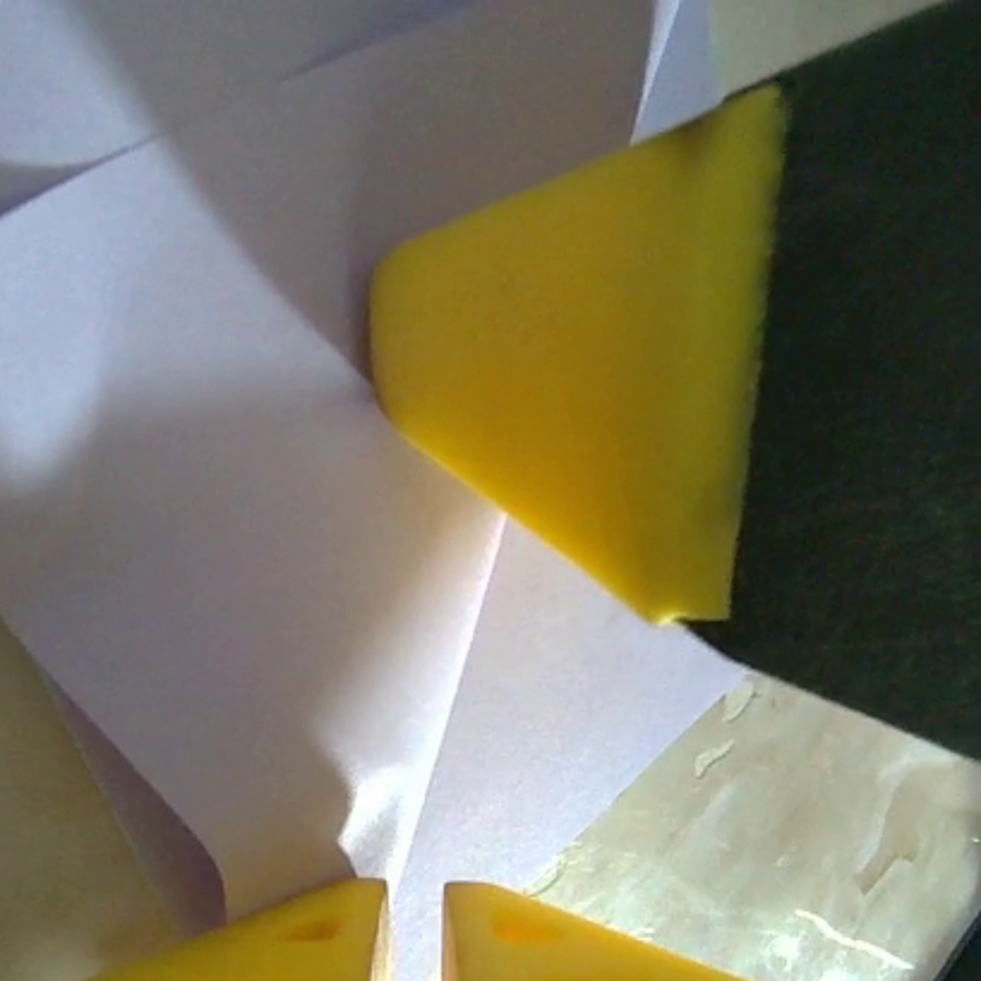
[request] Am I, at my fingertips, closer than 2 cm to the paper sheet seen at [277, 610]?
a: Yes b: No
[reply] b
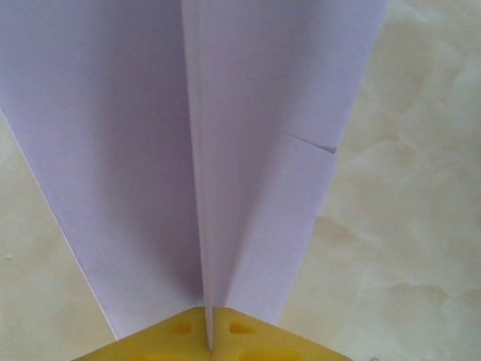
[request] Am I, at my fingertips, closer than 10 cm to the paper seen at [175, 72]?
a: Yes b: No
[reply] a
